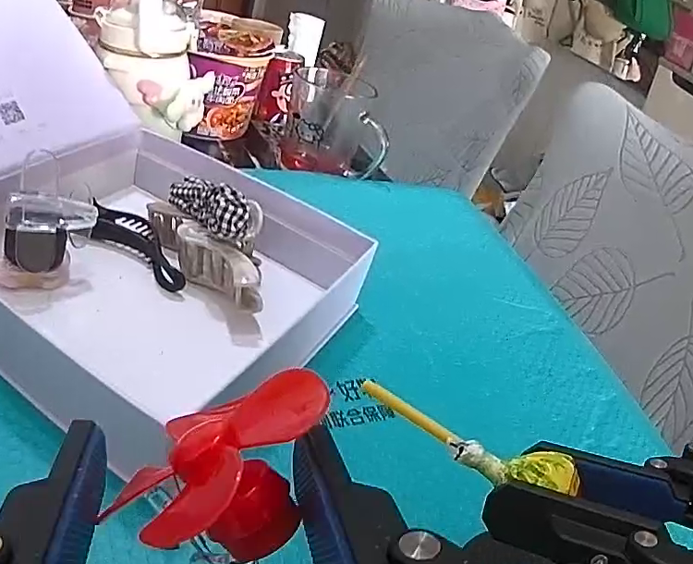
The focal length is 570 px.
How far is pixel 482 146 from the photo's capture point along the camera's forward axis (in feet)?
2.726

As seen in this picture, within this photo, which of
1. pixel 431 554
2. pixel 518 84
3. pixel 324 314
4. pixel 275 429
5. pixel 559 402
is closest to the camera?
pixel 431 554

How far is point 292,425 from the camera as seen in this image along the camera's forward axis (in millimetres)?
108

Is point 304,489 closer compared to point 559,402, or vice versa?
point 304,489

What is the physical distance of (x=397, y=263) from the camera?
1.573ft

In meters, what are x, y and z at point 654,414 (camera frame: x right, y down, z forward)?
(0.329, 0.130, 0.518)

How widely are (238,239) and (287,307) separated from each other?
0.057 m

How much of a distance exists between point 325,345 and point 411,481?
0.112 meters

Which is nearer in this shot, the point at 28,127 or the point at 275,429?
the point at 275,429

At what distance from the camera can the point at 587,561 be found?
0.405ft

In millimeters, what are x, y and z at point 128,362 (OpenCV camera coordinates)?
(-122, 47, 303)

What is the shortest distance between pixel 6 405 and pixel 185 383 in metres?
0.101

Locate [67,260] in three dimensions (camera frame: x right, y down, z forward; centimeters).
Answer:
(-18.2, -1.5, 34.1)

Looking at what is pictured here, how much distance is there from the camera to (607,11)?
82.89 inches

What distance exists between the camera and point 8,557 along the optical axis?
0.064 meters

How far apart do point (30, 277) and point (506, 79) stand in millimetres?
724

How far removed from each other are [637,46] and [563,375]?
2.488m

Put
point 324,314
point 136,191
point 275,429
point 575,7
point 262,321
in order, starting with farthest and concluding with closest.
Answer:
1. point 575,7
2. point 136,191
3. point 262,321
4. point 324,314
5. point 275,429

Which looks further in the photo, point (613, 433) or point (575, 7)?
point (575, 7)

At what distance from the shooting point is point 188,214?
1.266ft

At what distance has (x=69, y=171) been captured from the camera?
0.375 meters

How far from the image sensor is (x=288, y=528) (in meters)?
0.110

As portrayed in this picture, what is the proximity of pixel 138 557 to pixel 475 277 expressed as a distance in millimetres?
367
